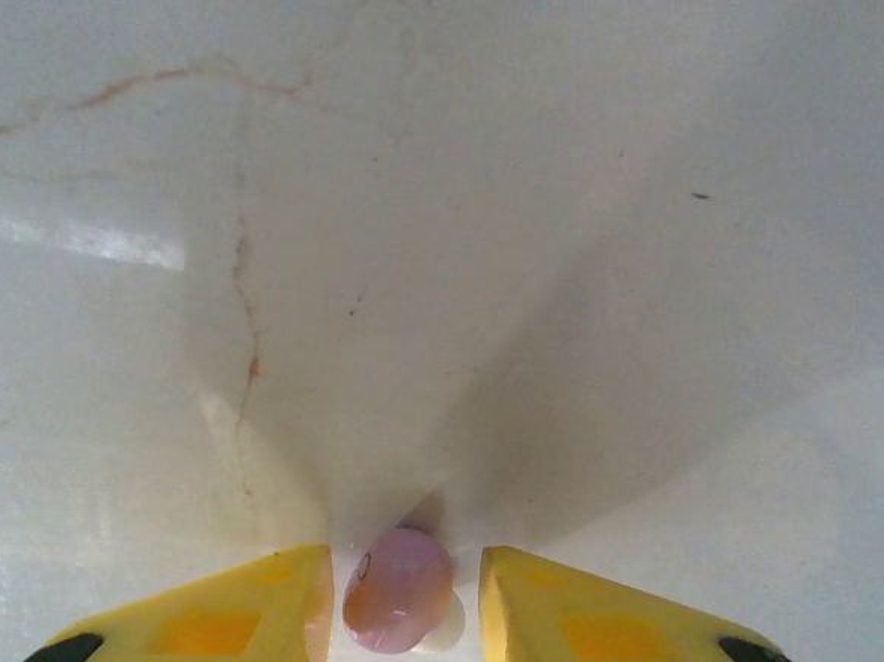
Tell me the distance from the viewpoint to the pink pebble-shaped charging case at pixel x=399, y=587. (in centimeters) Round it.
Somewhere near 9 cm.
